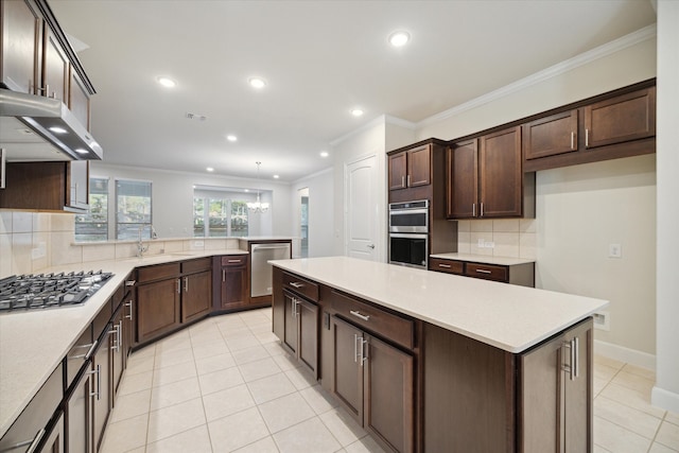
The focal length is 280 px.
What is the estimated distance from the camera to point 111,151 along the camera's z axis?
5.68m

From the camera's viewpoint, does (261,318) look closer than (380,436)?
No

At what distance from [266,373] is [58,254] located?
2277 mm

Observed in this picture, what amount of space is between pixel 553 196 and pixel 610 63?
4.01ft

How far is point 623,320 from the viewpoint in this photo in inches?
97.3

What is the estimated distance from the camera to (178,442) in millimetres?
1587

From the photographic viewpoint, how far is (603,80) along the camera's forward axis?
2.53m

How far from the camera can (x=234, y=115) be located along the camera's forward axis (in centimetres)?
390

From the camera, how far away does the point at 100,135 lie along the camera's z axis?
4.75 meters

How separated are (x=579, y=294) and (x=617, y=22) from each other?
2283 millimetres

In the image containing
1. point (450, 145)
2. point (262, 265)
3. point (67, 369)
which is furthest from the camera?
point (262, 265)

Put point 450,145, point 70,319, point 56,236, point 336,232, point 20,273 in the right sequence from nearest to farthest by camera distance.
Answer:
point 70,319, point 20,273, point 56,236, point 450,145, point 336,232

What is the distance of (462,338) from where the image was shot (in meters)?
1.06

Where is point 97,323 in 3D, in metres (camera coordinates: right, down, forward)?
(-1.18, 0.47, 1.38)

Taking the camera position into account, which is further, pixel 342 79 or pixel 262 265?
pixel 262 265

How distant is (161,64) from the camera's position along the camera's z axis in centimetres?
269

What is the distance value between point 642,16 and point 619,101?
24.4 inches

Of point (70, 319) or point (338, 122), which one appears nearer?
point (70, 319)

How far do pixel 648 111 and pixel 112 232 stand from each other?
9272mm

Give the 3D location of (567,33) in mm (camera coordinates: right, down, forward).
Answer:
(1859, -1577, 2301)

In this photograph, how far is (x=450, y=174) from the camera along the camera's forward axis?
3.47 meters

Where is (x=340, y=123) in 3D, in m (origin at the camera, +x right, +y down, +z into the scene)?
(0.01, -1.54, 4.22)

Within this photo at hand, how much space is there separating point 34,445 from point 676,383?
3.19 m
